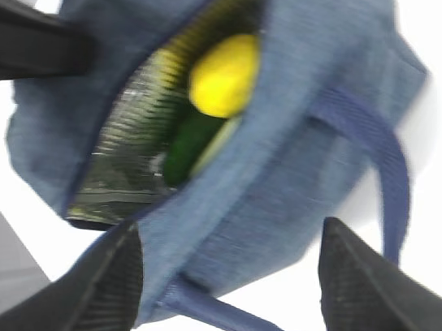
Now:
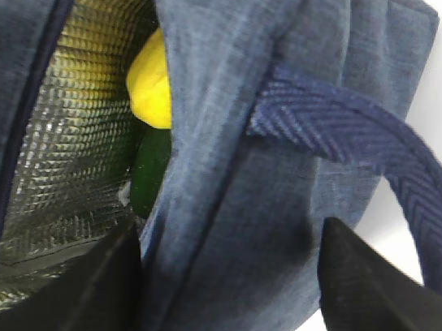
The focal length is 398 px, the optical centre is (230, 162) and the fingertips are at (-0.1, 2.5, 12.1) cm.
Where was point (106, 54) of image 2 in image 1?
[186, 51]
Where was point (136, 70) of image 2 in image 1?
[204, 67]
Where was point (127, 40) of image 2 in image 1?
[201, 44]
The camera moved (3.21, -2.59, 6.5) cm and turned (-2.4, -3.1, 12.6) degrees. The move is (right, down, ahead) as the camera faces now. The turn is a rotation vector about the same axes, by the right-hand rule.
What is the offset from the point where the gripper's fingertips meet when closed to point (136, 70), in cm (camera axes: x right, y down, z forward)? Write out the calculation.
In image 1: (204, 67)
Lens distortion: small
With the camera's turn undone = (204, 67) rotated by (2.4, 3.1, -12.6) degrees = (203, 55)
Parallax in x = 203 - 136 = 67 px
Pixels from centre = 203 - 230 = -27 px
Depth = (focal length * move right - pixels from centre * move ahead) / parallax = (398 * 3.21 - (-27) * 6.5) / 67 = (1277.58 - (-175.5)) / 67 = 1453.08 / 67 = 21.7 cm
Right of the camera = (x - centre x) * depth / focal length = (136 - 230) * 21.7 / 398 = -5.1 cm
Down from the camera = (y - centre y) * depth / focal length = (70 - 162) * 21.7 / 398 = -5.0 cm
Offset = (right, down, depth) - fingertips = (-5.1, -5.0, 21.7) - (-0.1, 2.5, 12.1) = (-5.0, -7.5, 9.6) cm
Between the fingers? no
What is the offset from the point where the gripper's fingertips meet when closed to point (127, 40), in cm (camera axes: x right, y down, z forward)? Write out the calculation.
In image 1: (201, 44)
Lens distortion: small
With the camera's turn undone = (201, 44) rotated by (2.4, 3.1, -12.6) degrees = (195, 33)
Parallax in x = 195 - 127 = 68 px
Pixels from centre = 195 - 230 = -35 px
Depth = (focal length * move right - pixels from centre * move ahead) / parallax = (398 * 3.21 - (-35) * 6.5) / 68 = (1277.58 - (-227.5)) / 68 = 1505.08 / 68 = 22.1 cm
Right of the camera = (x - centre x) * depth / focal length = (127 - 230) * 22.1 / 398 = -5.7 cm
Down from the camera = (y - centre y) * depth / focal length = (40 - 162) * 22.1 / 398 = -6.8 cm
Offset = (right, down, depth) - fingertips = (-5.7, -6.8, 22.1) - (-0.1, 2.5, 12.1) = (-5.6, -9.3, 10.0) cm
Between the fingers? no
